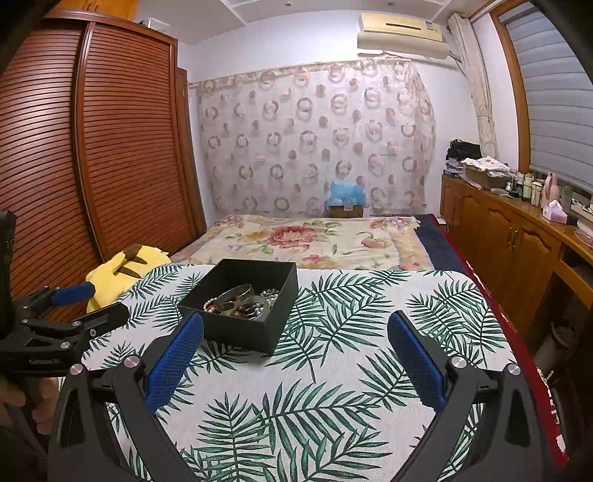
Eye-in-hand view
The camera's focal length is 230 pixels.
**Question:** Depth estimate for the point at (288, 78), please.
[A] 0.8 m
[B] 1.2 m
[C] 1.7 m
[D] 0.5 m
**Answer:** C

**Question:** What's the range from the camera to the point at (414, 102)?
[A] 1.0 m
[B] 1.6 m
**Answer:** B

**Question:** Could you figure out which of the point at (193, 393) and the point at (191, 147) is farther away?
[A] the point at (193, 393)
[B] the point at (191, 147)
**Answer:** B

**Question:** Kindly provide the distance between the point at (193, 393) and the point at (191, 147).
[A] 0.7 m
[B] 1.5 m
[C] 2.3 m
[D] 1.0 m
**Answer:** C

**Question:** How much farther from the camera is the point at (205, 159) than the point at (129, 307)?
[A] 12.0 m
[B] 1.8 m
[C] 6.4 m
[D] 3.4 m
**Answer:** B

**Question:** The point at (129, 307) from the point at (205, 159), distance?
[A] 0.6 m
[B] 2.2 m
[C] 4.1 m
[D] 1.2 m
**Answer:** B

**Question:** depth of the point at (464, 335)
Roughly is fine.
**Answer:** 0.2 m

